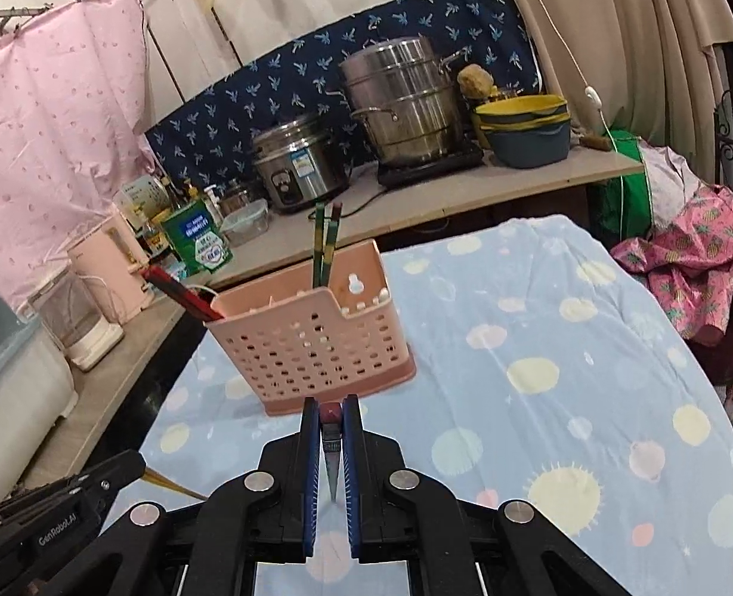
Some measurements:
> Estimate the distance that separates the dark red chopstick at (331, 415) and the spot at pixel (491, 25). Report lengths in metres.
~1.24 m
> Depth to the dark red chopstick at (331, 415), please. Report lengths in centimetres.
~12 cm
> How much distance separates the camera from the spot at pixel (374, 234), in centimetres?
~75 cm
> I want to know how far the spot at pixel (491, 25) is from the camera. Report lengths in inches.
~35 in
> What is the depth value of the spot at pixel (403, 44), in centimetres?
~73 cm
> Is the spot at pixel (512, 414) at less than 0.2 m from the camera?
no
